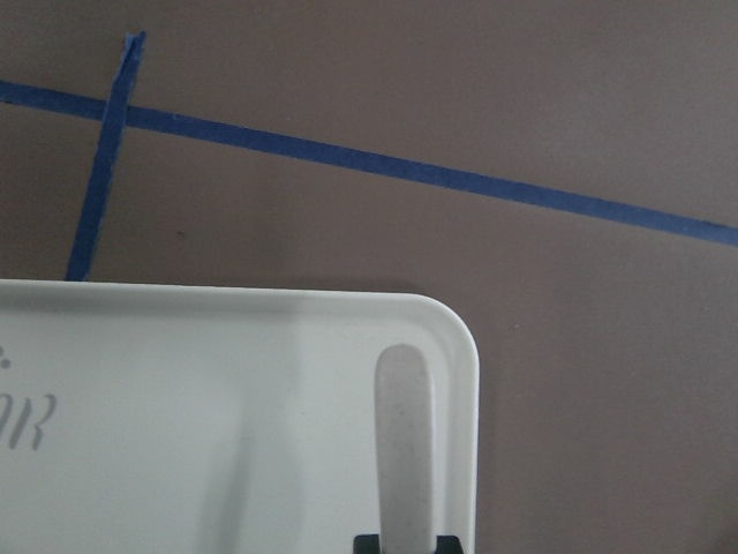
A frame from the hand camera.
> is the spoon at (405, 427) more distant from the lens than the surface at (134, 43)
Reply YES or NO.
NO
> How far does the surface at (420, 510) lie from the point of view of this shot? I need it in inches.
approx. 5.8 in
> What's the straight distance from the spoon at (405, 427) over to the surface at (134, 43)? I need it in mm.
approx. 220 mm
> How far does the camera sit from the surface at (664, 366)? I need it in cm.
approx. 27.0 cm
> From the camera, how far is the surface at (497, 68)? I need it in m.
approx. 0.274 m
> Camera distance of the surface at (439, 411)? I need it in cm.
approx. 25.2 cm
